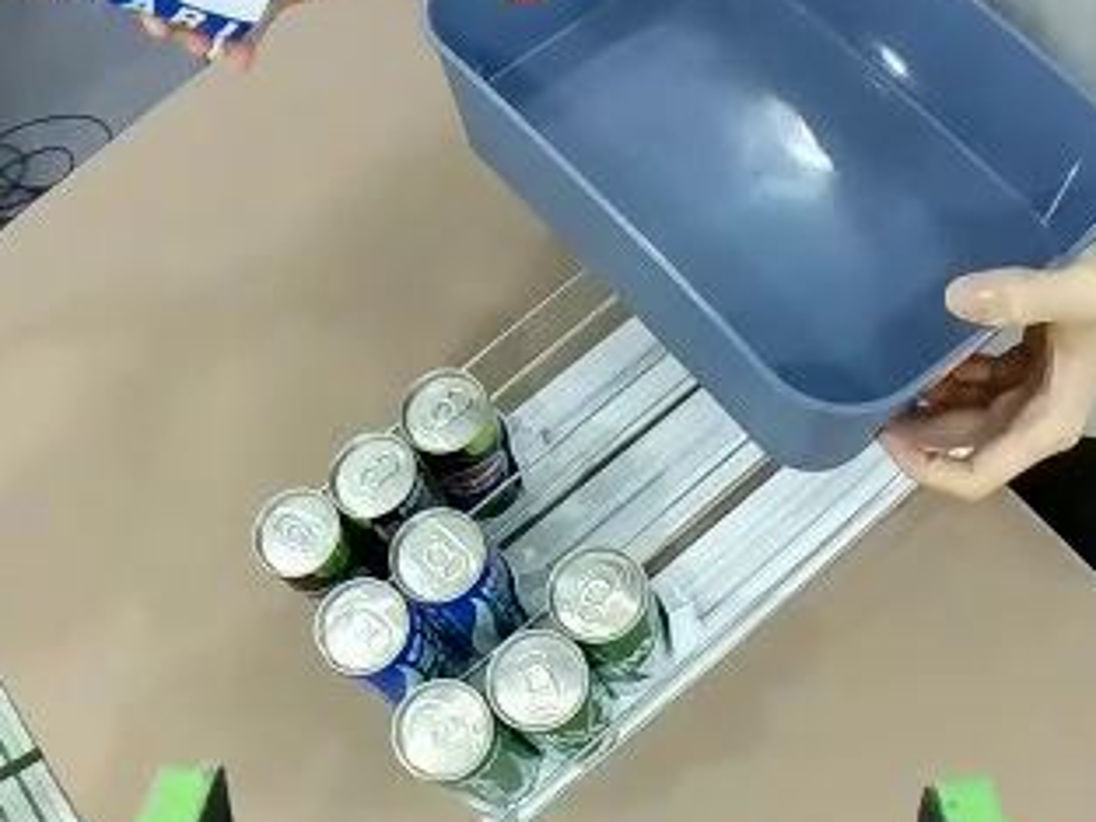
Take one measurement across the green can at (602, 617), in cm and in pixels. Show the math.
Physical size ≈ 4.7 cm
Endpoints: (576, 642), (646, 578)
Size in the image = √((646 - 576)² + (642 - 578)²) = 95 px
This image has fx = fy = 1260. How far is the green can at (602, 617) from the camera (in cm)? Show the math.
Distance = focal length · physical size / size in the image = 1260 · 4.7 / 95 = 62.3 cm
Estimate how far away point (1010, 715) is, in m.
0.70
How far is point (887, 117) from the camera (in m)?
0.60
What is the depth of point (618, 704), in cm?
74.0
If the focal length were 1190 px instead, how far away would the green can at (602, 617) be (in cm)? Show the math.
Distance = focal length · physical size / size in the image = 1190 · 4.7 / 95 = 58.9 cm
